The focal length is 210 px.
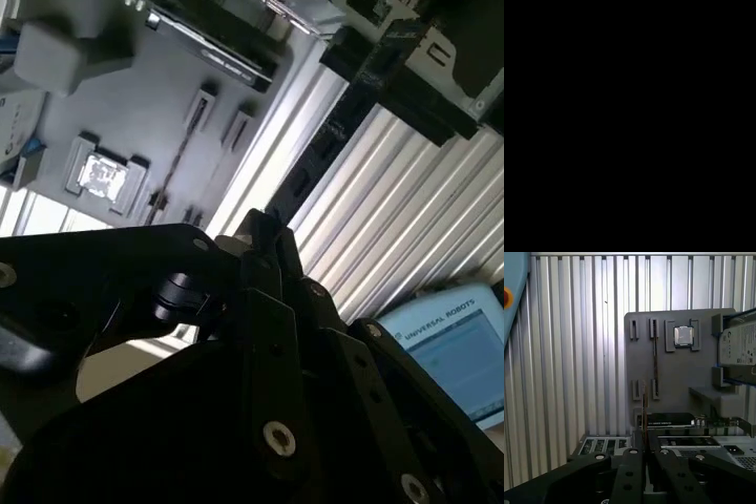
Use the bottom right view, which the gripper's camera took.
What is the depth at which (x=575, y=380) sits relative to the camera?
39.3cm

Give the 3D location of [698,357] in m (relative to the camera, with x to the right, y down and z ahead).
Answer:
(0.127, -0.037, 0.383)

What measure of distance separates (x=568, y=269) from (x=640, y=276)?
13.0 cm

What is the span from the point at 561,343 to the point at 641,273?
0.194 meters

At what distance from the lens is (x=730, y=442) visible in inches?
15.61

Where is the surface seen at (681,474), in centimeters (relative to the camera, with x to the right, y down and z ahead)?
(2.2, 4.1, 8.8)

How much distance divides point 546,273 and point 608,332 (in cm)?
15.4

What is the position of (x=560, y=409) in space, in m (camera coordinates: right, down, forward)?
(-0.135, 0.060, 0.398)

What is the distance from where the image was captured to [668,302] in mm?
381

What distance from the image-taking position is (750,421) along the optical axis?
406 mm

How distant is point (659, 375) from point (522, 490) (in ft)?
1.066

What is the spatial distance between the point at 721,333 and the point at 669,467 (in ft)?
1.060

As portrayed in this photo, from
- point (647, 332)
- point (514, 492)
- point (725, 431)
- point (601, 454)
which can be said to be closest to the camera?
point (514, 492)

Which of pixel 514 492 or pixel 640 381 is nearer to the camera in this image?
pixel 514 492

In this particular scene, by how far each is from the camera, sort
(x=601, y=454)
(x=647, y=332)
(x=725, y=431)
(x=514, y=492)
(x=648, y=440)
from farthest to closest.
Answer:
(x=725, y=431) > (x=647, y=332) > (x=648, y=440) > (x=601, y=454) > (x=514, y=492)

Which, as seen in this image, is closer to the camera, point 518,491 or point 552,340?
point 518,491

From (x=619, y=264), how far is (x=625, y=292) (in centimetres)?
4.9

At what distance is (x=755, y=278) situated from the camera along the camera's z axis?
37.9 centimetres

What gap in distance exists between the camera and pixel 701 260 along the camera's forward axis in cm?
37.4

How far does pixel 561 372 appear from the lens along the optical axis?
39.0cm

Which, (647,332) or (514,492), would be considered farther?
(647,332)

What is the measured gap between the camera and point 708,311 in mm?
376

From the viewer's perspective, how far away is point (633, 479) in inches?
3.29
